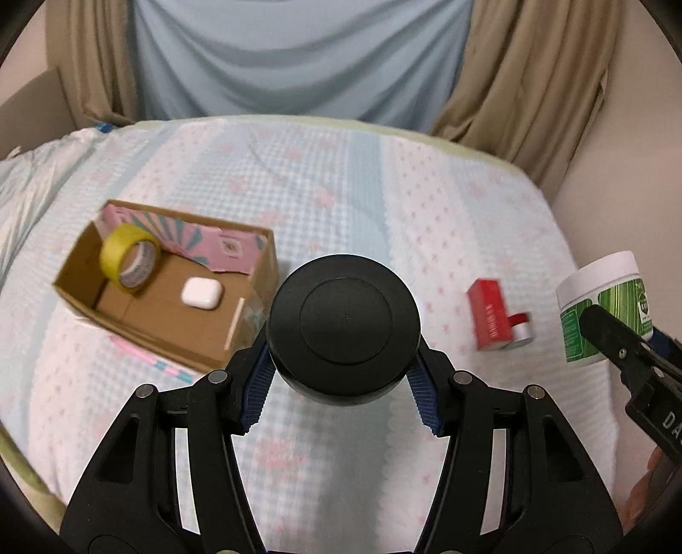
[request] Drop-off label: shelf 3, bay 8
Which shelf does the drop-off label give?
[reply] Shelf 3
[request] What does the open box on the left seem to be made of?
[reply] It seems to be made of brown cardboard.
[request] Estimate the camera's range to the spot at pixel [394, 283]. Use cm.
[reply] 9.9 centimeters
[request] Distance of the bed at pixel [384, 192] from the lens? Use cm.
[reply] 47.1 centimeters
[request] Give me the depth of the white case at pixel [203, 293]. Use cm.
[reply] 29.7 centimeters
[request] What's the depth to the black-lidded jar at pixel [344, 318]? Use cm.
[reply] 9.1 centimeters
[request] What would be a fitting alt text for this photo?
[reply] A black gripper holds a round black-topped object over a patterned bedspread, with an open box and other small items nearby.
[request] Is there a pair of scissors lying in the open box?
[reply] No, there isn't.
